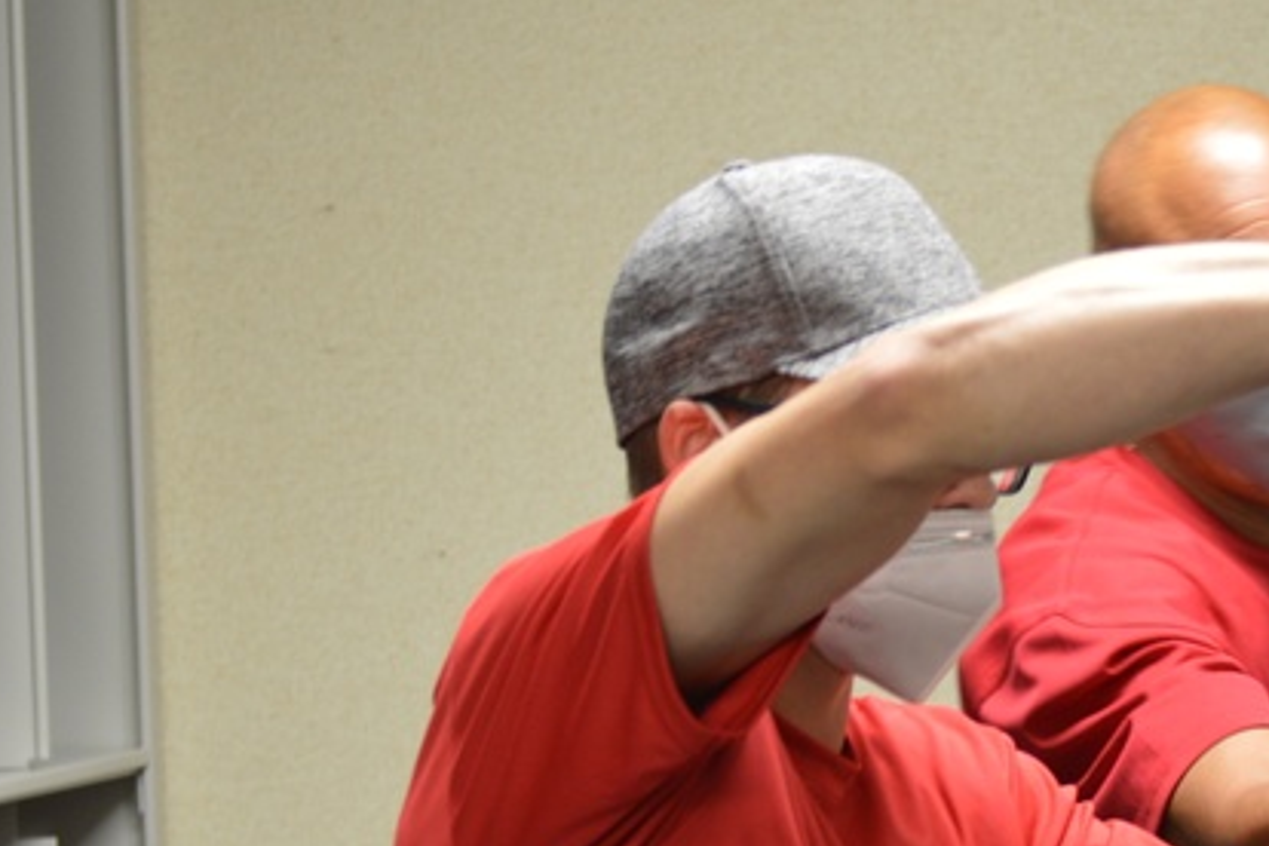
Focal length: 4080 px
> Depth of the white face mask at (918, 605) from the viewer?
about 232 cm
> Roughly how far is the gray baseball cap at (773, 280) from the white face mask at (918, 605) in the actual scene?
about 21 cm
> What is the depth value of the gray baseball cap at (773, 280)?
about 223 cm
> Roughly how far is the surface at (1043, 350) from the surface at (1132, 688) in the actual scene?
about 65 cm
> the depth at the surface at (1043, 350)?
about 200 cm
